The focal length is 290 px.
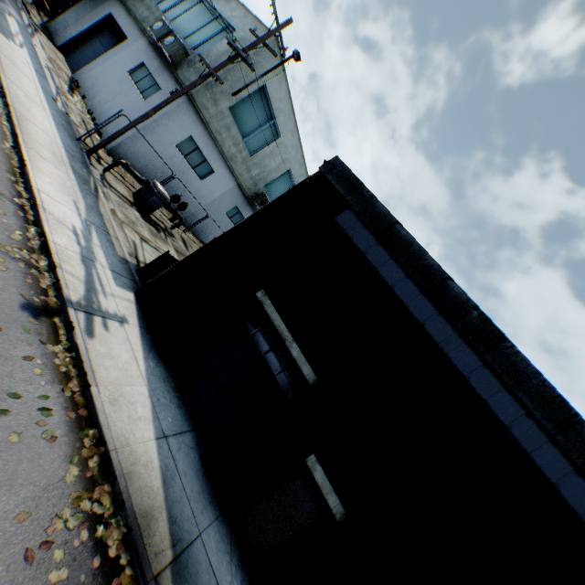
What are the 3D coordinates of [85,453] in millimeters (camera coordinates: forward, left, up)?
(4547, 3218, -2508)

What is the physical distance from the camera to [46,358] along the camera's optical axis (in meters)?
4.93

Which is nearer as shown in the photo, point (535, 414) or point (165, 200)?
point (535, 414)

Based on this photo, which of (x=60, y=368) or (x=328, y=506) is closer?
(x=60, y=368)

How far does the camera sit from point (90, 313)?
6277 mm

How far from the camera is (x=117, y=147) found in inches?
567

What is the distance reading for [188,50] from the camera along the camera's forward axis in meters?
15.2

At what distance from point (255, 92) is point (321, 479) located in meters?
17.9

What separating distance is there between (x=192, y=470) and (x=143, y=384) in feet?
6.99

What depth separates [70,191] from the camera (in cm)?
874

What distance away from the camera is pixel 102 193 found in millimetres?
10906

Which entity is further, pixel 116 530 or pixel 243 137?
pixel 243 137

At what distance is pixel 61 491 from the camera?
3959 millimetres

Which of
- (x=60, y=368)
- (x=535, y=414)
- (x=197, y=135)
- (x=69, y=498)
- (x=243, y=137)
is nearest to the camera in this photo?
(x=69, y=498)

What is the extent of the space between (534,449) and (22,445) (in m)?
7.31

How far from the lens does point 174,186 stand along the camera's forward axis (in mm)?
17797

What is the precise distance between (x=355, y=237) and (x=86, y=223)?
7.67 meters

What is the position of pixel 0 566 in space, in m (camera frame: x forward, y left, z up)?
(3.03, 3.03, -2.84)

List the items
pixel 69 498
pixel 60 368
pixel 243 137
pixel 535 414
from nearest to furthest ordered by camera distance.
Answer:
1. pixel 69 498
2. pixel 60 368
3. pixel 535 414
4. pixel 243 137

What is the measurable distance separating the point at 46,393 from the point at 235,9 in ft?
65.0

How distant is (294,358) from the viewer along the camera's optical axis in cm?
700

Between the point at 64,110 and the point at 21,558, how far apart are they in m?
15.7

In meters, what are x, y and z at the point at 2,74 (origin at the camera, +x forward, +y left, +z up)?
(9.22, 9.15, 6.87)
